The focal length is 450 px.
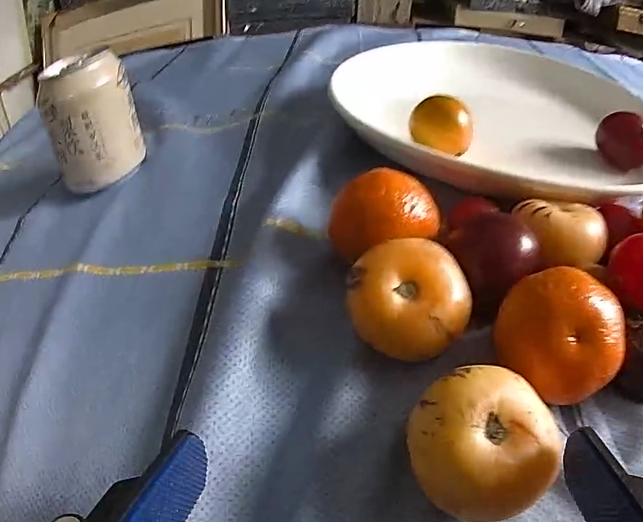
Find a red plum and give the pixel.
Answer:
(622, 141)

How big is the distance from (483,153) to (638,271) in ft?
0.482

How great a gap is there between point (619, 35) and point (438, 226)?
1.397 metres

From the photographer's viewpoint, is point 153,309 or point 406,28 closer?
point 153,309

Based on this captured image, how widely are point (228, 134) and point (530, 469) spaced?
0.293 metres

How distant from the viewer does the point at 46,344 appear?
18.4 centimetres

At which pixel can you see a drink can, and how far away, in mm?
[92,132], 252 mm

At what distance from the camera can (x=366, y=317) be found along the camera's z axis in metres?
0.149

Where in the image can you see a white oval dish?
(530,81)

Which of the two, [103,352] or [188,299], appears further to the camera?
[188,299]

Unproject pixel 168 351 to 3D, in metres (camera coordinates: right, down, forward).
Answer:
(-0.065, 0.036, 0.177)

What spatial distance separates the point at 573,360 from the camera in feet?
0.400

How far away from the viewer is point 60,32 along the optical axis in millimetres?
1135

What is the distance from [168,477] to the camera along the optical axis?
88mm

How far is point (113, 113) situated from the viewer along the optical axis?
258mm

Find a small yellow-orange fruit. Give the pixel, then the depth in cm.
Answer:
[441, 125], 23.4 cm

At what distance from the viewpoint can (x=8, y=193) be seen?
306mm

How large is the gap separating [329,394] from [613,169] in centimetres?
24.2

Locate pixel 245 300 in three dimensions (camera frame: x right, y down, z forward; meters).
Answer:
(-0.030, 0.015, 0.177)

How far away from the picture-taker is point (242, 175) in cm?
27.1

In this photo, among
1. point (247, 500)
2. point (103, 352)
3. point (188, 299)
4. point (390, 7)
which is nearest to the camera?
point (247, 500)
